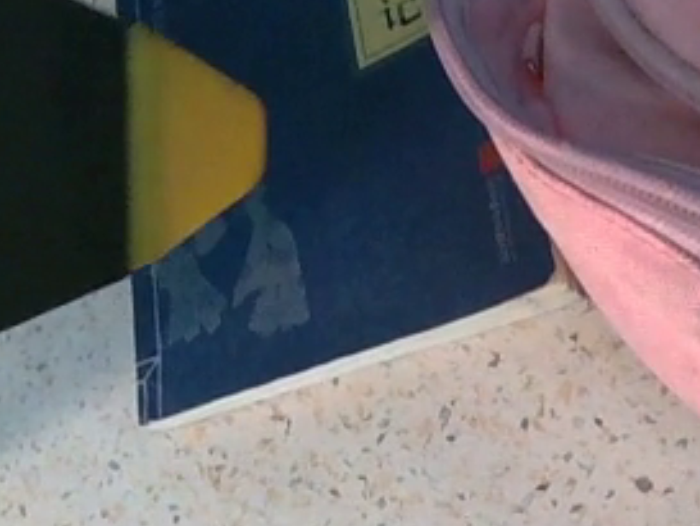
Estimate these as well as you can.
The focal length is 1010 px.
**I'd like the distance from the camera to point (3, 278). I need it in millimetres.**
approx. 140 millimetres

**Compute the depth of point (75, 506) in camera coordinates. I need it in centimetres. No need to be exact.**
approx. 30 centimetres

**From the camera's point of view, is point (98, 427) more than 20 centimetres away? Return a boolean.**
true

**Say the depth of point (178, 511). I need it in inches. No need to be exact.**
approx. 11 inches

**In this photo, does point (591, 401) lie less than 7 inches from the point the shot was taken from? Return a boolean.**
false

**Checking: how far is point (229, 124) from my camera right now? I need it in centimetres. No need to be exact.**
approx. 16 centimetres

